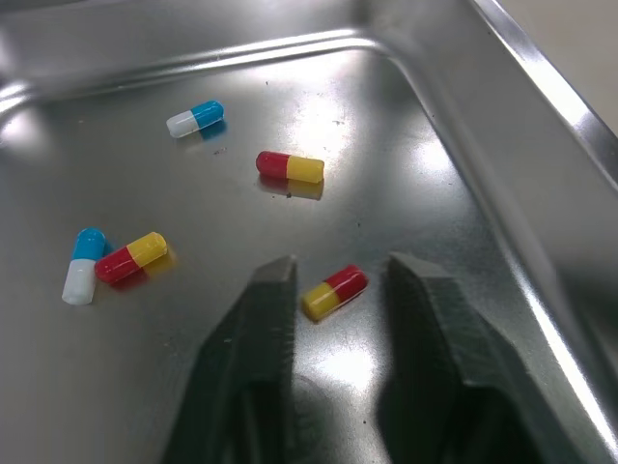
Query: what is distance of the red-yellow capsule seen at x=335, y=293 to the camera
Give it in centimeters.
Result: 9.7
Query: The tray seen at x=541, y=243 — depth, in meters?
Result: 0.097
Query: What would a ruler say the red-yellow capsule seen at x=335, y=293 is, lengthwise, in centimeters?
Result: 1.8
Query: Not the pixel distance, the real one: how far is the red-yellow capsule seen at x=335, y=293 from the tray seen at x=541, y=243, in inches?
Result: 2.2
